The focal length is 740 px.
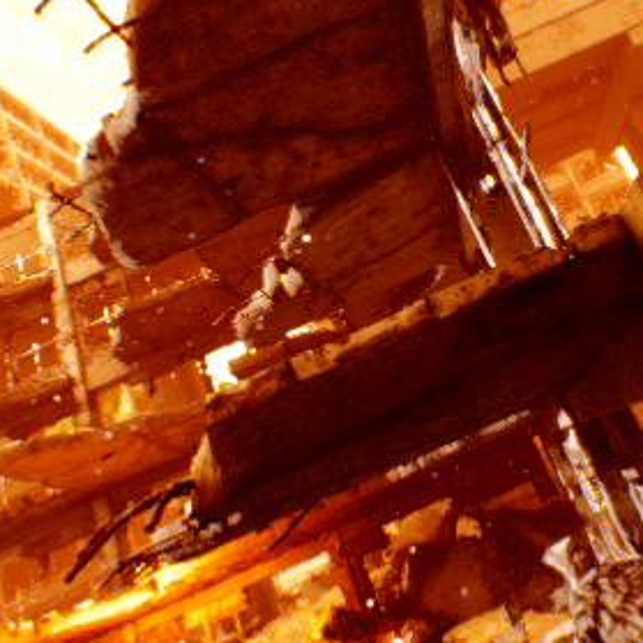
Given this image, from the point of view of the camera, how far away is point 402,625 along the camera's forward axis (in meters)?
14.0

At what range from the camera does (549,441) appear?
37.6 ft

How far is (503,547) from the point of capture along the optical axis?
46.2 feet

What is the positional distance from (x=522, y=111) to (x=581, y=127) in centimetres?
558

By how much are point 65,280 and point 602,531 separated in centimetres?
1599

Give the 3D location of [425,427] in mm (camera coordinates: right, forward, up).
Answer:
(582, 3965, -560)

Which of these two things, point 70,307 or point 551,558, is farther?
point 70,307

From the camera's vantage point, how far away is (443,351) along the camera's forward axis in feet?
8.66

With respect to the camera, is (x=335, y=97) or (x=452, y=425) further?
(x=335, y=97)

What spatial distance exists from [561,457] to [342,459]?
8691 millimetres

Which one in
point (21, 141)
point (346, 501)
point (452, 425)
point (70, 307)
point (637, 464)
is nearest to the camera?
point (452, 425)

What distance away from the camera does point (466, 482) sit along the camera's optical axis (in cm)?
1643

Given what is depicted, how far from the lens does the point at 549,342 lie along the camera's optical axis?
8.65ft

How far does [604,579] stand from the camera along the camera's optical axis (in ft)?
18.5

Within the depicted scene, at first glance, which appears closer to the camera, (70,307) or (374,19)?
(374,19)

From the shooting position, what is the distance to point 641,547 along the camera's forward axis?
6.37 m

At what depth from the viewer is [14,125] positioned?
190 feet

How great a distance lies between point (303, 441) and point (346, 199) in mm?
5549

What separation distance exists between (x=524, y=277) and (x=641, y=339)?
2.68 ft

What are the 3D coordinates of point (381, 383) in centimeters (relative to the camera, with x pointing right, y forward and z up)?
(23, 267, -22)

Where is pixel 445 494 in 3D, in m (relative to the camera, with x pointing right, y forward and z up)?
(2.88, 16.50, -3.81)

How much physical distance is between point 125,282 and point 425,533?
37.3ft

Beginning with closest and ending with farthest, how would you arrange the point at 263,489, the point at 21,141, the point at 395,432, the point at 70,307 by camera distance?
the point at 263,489
the point at 395,432
the point at 70,307
the point at 21,141
